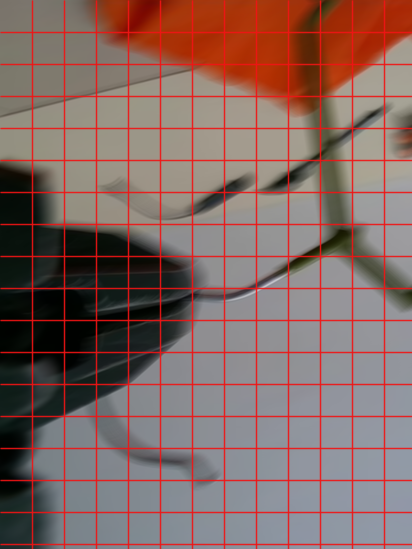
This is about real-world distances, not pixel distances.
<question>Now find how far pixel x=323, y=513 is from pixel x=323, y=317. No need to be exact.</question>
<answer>Best guess: 0.33 m.</answer>
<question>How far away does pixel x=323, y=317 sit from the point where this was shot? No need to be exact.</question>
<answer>I'd say 0.62 m.</answer>
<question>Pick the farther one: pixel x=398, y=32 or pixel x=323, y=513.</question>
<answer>Pixel x=323, y=513 is further.</answer>
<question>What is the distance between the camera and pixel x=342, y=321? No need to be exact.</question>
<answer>0.62 m from the camera.</answer>
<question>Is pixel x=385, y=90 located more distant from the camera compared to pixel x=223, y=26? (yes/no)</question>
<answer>yes</answer>
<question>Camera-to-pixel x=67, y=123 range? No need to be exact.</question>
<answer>Estimated at 0.35 m.</answer>
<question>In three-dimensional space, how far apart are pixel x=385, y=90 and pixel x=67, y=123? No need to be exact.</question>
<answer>Somewhere around 0.37 m.</answer>
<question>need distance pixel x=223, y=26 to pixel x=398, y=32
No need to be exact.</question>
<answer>Close to 0.15 m.</answer>
